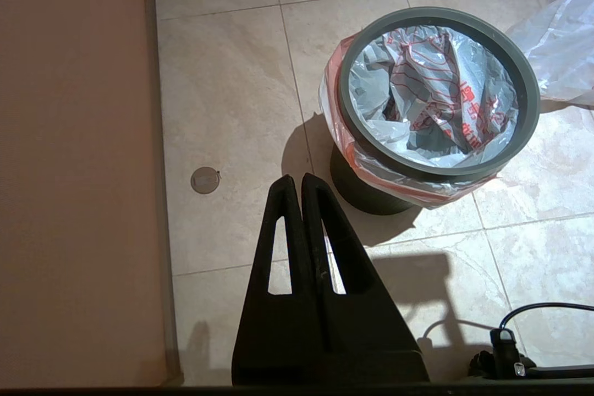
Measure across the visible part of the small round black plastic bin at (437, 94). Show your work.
Actual size ~ 25.0 cm
Endpoints: (347, 50), (528, 140)
Size in pixels = sqrt((528 - 347)**2 + (140 - 50)**2) = 202 px
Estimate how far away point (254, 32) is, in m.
0.846
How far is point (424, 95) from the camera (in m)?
0.548
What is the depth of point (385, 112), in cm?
54.3
